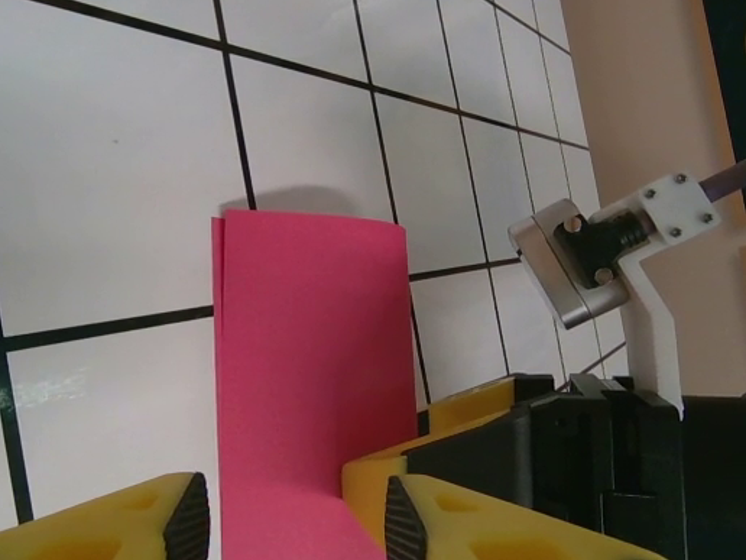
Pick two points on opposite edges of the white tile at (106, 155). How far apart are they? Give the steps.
Physical size ≈ 9.4 cm
Edge pixels: (85, 17), (132, 314)
Apparent size = √((132 - 85)² + (314 - 17)²) = 301 px
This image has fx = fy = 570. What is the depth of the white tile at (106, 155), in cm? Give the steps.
Distance from the camera = focal length × physical size / apparent size = 570 × 9.4 / 301 = 17.8 cm
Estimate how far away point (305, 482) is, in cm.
20.2
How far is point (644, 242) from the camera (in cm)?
17.9
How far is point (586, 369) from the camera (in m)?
0.478
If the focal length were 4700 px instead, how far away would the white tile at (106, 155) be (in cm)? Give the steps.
Distance from the camera = focal length × physical size / apparent size = 4700 × 9.4 / 301 = 146.8 cm
